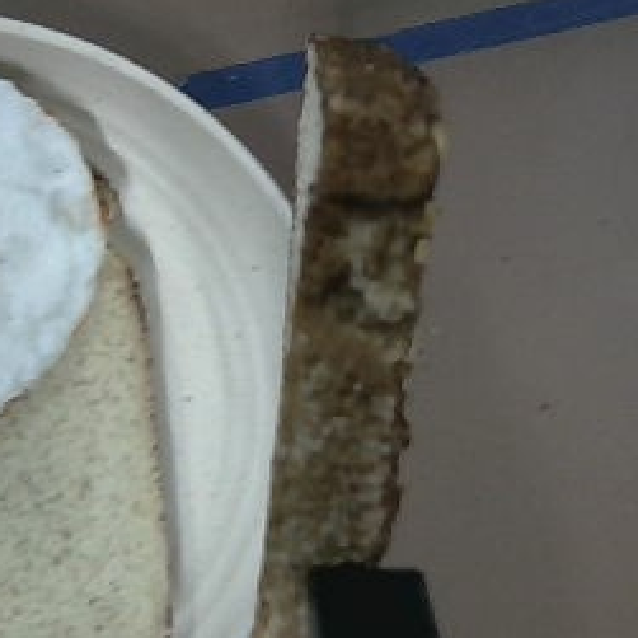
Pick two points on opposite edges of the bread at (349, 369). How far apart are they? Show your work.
Actual size ≈ 1.7 cm
Edge pixels: (285, 363), (406, 375)
Apparent size = √((406 − 285)² + (375 − 363)²) = 122 px
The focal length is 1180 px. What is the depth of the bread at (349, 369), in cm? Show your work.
Depth = focal length × actual size ÷ apparent size = 1180 × 1.7 ÷ 122 = 16.4 cm
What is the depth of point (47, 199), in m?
0.270
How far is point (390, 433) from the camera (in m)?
0.163
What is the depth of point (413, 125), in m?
0.158
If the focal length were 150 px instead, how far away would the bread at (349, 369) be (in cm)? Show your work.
Depth = focal length × actual size ÷ apparent size = 150 × 1.7 ÷ 122 = 2.1 cm
